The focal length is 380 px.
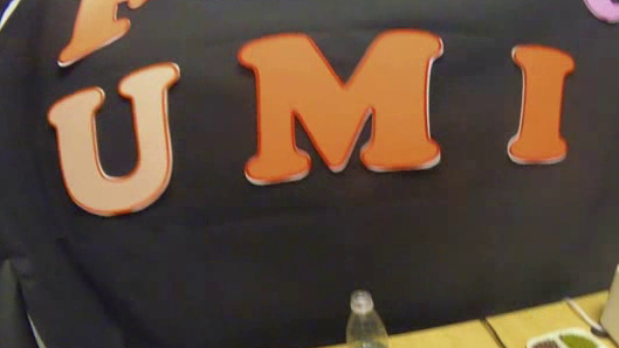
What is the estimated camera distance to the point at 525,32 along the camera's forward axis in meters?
0.643

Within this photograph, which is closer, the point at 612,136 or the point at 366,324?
the point at 366,324

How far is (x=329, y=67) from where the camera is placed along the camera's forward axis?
0.666 metres

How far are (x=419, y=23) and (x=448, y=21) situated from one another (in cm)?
5.8

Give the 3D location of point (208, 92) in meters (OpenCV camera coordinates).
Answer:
(-0.193, -0.179, 0.676)

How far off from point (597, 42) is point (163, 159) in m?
0.936

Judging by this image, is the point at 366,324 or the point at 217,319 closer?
the point at 366,324

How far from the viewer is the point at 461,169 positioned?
0.695 m

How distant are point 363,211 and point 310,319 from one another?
29.0 cm

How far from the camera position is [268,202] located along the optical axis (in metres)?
0.697

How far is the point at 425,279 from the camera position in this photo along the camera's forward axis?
29.04 inches

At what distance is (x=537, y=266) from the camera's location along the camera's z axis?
73.5 centimetres

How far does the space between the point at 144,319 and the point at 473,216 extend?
2.518ft

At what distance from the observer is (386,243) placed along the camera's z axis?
719 mm

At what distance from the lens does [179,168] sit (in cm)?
69.0

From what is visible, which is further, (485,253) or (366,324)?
(485,253)

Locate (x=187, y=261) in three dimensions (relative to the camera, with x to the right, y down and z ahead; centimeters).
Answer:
(-25.0, 17.6, 70.9)

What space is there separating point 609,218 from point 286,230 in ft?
2.533

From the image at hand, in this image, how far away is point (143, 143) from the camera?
0.673 metres

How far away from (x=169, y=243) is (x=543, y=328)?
79.0 centimetres

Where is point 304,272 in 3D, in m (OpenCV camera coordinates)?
(-0.013, 0.220, 0.724)
